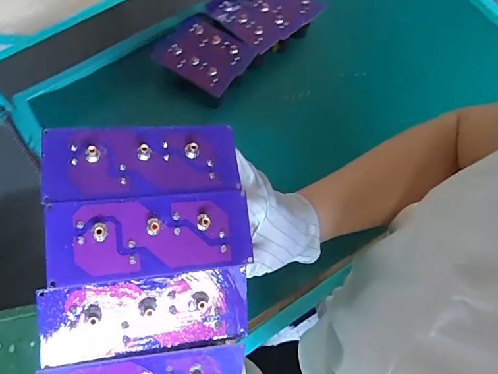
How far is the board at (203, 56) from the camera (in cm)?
61.0
